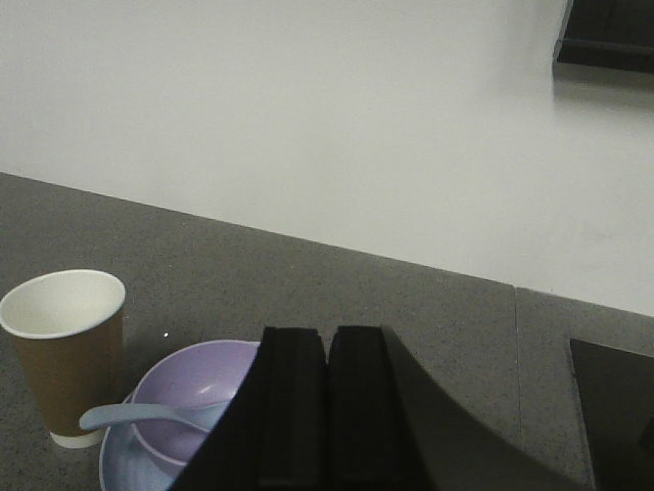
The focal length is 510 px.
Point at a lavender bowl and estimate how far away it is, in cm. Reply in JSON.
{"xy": [189, 388], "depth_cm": 45.7}
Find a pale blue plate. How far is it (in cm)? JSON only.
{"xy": [117, 460], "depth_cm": 39.8}
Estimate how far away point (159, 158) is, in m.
0.807
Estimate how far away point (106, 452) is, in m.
0.395
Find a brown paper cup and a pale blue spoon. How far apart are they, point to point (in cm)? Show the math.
Brown paper cup: at (64, 348), depth ≈ 36.7 cm
Pale blue spoon: at (134, 415), depth ≈ 37.4 cm
Difference in the image plane ≈ 7.0 cm
Depth difference = 37.4 - 36.7 = 0.7 cm
Total distance = √(difference in the image plane² + depth difference²) = √(7.0² + 0.7²) = 7.0 cm
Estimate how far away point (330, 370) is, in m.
0.098
